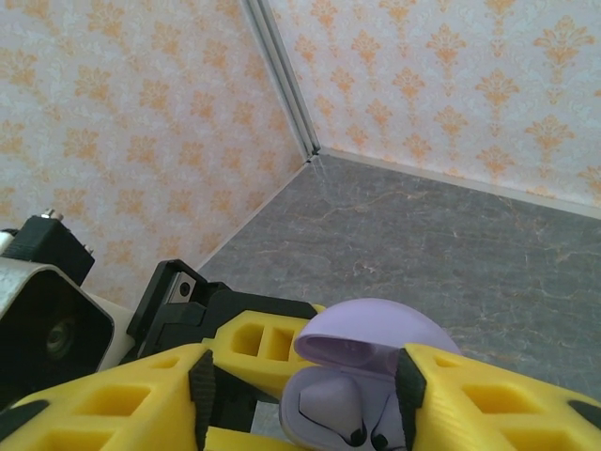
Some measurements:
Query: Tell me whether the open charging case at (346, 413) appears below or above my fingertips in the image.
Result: Below.
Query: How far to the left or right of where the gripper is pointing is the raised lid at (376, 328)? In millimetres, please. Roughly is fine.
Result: Right: 18 mm.
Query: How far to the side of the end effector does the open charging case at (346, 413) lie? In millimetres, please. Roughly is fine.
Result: Right: 11 mm.
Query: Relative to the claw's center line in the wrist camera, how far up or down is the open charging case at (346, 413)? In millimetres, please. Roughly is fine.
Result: Down: 15 mm.
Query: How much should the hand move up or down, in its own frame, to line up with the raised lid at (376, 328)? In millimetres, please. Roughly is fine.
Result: Up: 7 mm.
